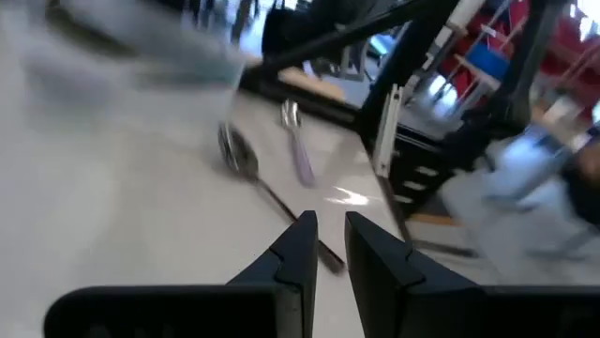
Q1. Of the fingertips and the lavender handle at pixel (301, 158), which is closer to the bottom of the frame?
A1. The fingertips are nearer the bottom of the frame than the lavender handle at pixel (301, 158).

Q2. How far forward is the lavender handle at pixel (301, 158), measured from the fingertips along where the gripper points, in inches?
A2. 11.8 in.

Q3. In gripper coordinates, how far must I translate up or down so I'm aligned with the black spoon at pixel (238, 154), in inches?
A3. In the gripper's own frame, the vertical correction needed to align with the black spoon at pixel (238, 154) is 1.5 in down.

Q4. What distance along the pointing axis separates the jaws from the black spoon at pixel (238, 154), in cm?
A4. 21.4 cm forward.

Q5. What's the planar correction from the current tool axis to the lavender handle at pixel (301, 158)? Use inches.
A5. The gripper should go 0.5 in to the left and 2.7 in down.

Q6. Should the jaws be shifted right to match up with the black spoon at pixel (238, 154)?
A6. no

